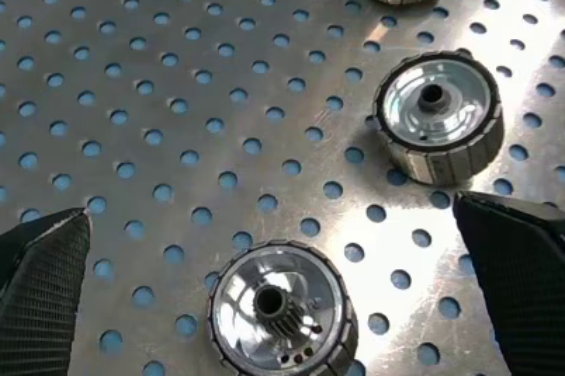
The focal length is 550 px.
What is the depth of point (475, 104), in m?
0.171
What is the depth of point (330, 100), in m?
0.205
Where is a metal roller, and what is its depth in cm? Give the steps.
Pixel: (436, 108)
Opposite edges: (415, 56), (468, 177)
Size in the image = sqrt((468 - 415)^2 + (177 - 56)^2) = 132 px
Real size ≈ 4.3 cm
Depth = focal length * real size / size in the image = 550 * 4.3 / 132 = 17.9 cm
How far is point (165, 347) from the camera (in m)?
0.163
